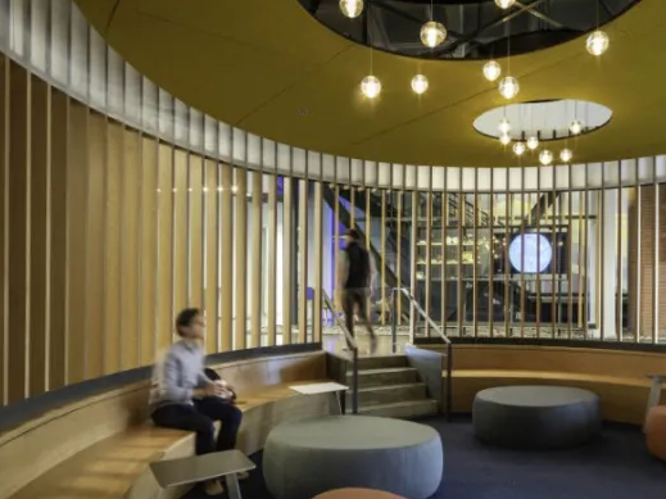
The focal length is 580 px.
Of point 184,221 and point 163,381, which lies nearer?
point 163,381

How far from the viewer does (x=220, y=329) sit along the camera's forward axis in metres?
6.37

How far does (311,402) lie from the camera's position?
6408 mm

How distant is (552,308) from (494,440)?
324cm

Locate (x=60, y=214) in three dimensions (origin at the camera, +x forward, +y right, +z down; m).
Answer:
(4.31, -1.76, -0.21)

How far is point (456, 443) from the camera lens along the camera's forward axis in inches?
231

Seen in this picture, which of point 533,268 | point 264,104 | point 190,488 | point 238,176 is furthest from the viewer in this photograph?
point 533,268

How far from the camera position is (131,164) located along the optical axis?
5.44 metres

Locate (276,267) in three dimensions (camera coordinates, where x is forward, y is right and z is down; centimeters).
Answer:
(727, -61, 25)

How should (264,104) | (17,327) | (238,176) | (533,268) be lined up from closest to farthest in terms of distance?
(17,327), (264,104), (238,176), (533,268)

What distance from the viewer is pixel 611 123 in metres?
5.68

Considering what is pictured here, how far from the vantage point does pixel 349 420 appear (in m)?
4.93

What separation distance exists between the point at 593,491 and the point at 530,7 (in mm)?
3720

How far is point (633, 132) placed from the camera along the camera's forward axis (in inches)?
233

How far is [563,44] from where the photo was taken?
3.86 meters

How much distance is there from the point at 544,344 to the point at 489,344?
0.79 meters

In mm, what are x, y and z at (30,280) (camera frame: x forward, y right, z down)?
(3926, -1792, 212)

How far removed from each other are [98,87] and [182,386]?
93.9 inches

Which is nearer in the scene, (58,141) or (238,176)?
(58,141)

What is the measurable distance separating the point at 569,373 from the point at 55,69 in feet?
21.6

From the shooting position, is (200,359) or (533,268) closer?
(200,359)

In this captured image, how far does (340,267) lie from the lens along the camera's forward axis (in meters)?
7.96

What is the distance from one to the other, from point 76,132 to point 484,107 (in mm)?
3325
